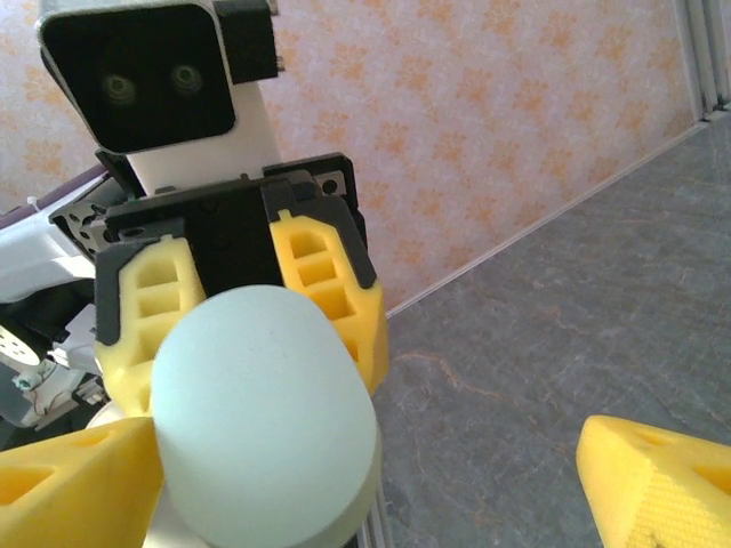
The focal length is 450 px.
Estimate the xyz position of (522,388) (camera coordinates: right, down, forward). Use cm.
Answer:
(16.6, 12.9, 48.6)

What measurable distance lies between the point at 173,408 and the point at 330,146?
623 millimetres

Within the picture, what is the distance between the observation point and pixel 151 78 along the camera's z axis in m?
0.120

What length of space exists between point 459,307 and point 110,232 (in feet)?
1.792

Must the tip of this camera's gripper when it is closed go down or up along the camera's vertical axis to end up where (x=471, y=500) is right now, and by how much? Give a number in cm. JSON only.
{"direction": "down", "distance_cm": 18.4}

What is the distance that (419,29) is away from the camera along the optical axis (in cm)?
61.6

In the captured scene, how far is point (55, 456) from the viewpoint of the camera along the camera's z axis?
73 millimetres

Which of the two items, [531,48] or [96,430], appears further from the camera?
[531,48]

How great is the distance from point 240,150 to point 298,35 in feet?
1.685

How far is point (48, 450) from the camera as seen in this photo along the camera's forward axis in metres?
0.075

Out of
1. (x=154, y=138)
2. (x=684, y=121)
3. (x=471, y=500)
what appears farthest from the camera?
(x=684, y=121)

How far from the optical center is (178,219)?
0.479 feet

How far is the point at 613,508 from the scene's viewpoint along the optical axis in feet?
0.269

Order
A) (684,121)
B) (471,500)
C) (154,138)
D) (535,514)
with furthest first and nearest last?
(684,121), (471,500), (535,514), (154,138)

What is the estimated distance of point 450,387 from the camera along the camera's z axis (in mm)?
541

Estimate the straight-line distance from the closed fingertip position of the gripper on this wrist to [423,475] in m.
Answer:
0.424

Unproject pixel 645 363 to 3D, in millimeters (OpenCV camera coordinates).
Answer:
(269, 91, 432)

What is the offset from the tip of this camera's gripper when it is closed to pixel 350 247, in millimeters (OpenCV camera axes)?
(-6, -42, 41)

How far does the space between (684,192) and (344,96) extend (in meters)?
0.476

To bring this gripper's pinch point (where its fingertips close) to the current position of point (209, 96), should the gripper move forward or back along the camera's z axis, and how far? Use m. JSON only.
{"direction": "forward", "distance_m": 0.035}

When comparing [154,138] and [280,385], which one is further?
[154,138]

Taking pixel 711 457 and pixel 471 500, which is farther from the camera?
pixel 471 500

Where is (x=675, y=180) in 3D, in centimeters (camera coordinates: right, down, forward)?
(41.5, -12.1, 60.1)

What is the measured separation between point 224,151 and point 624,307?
0.479 m

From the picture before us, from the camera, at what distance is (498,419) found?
0.473m

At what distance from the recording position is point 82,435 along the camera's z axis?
0.081 metres

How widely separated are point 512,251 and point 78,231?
1.845 ft
